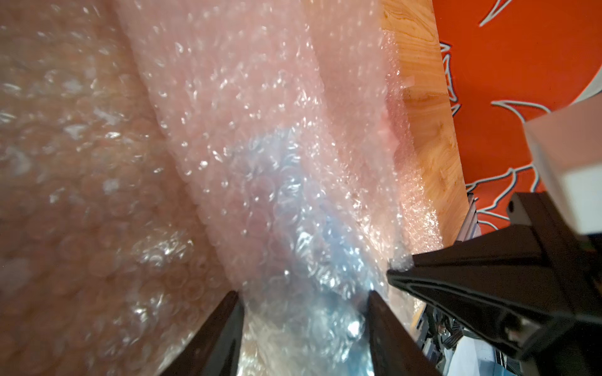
**Question:** 0.08 m: is the spot at pixel <532, 221> farther than that from the camera? Write 1 for yes and 0 for no.
**Answer:** 1

**Question:** Is the spot at pixel <175, 258> out past 0.04 m from the camera? Write 1 for yes and 0 for no.
**Answer:** 1

**Question:** What's the camera depth reading for the spot at pixel <61, 134>?
**Answer:** 0.079 m

**Question:** From where this photo was taken, how far away is the spot at pixel <108, 82>?
**Answer:** 0.089 m

**Question:** Give me the depth of the spot at pixel <88, 194>.
**Answer:** 0.083 m

